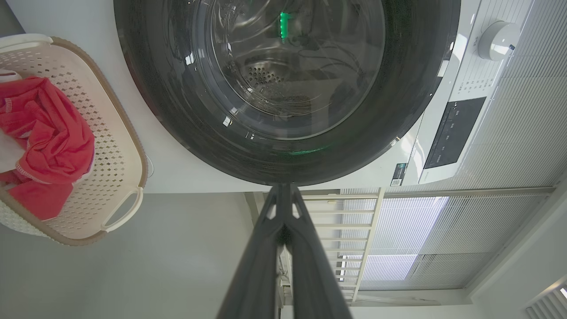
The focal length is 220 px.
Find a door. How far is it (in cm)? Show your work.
Position in the image: (398, 111)
Endpoints: (142, 93), (433, 93)
Apparent span = 433 - 142 = 291 px
Real span: about 48.7 cm
Depth = focal length * real span / apparent span = 220 * 48.7 / 291 = 36.8 cm
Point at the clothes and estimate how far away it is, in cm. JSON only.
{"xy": [49, 141], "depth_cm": 30.0}
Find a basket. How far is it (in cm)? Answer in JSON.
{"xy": [128, 146], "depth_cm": 46.1}
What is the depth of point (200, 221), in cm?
105.6
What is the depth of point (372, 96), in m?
0.381
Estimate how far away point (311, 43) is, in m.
0.378
